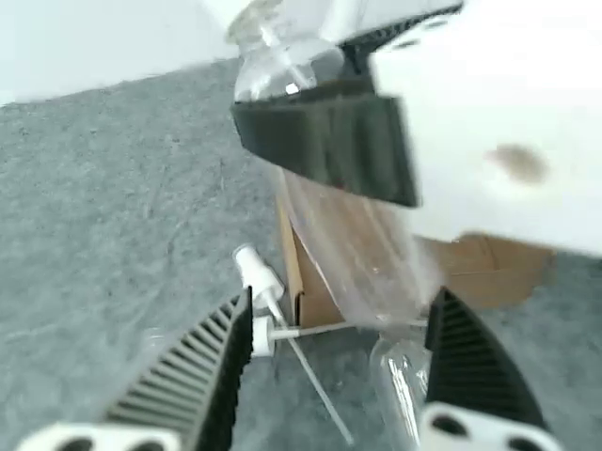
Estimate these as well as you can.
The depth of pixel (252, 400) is 23.7 cm.
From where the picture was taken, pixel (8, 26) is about 42.9 cm away.
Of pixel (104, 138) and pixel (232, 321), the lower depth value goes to pixel (232, 321).
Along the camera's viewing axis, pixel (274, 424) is 23.1 cm out.
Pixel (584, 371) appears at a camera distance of 24.0 cm.
